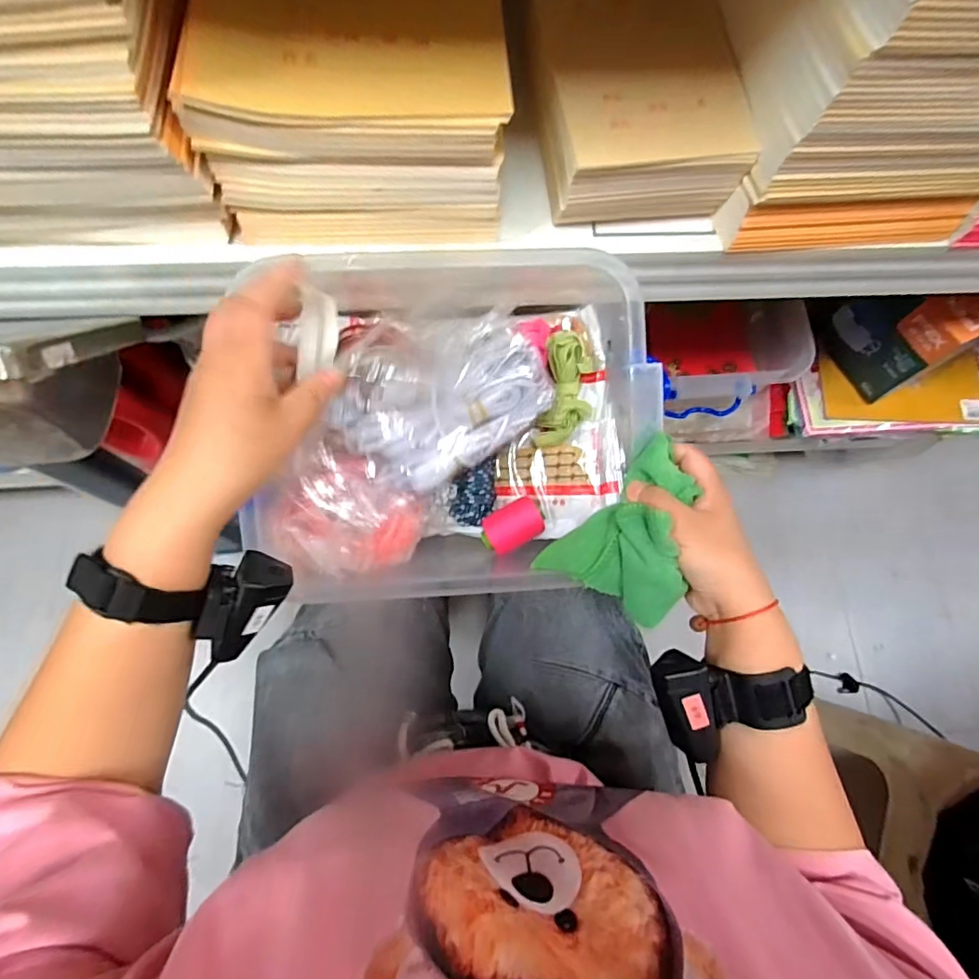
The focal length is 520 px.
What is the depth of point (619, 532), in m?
0.352
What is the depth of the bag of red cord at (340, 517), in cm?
41.6
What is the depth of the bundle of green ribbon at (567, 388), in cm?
44.1
